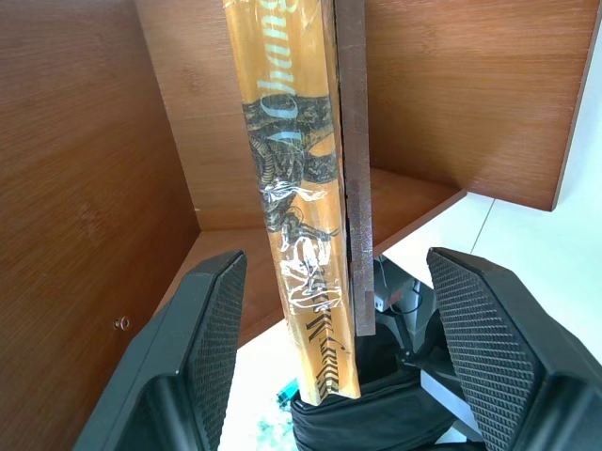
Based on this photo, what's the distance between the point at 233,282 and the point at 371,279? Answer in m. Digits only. 0.073
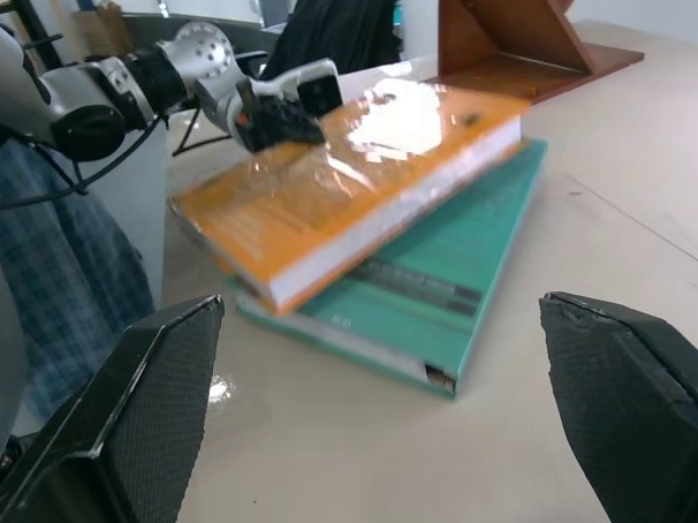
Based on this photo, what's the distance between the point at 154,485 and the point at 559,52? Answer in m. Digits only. 0.670
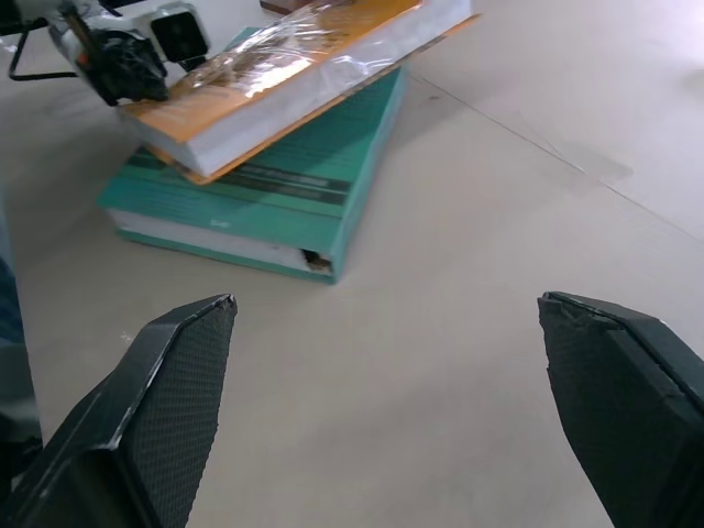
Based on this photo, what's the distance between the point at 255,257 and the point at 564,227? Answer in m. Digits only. 0.197
